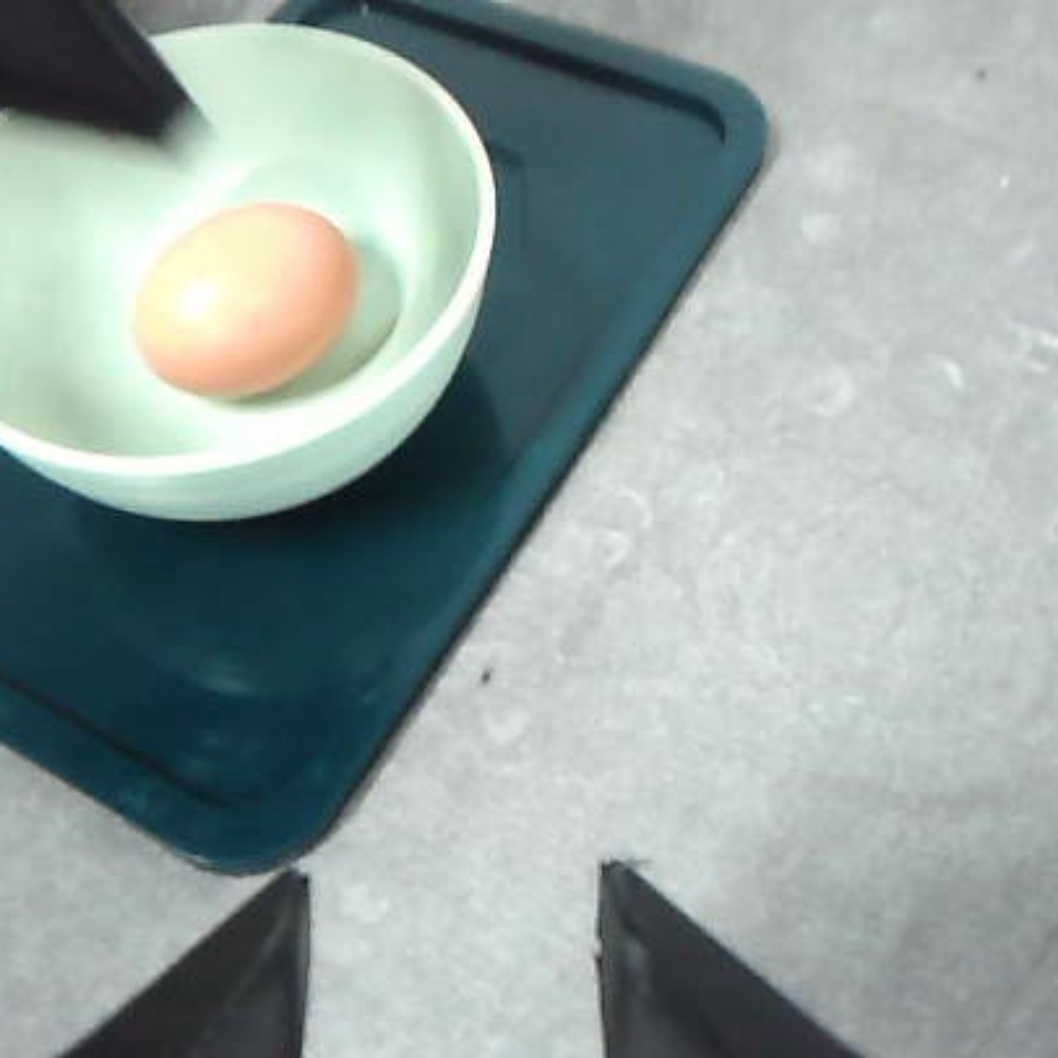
To tow the bowl @ (42,228) toward the nearer side edge of the picture, do you pull it left? yes
If only the right half of the picture were blacked out, would the tan egg @ (251,298) be mostly blacked out too? no
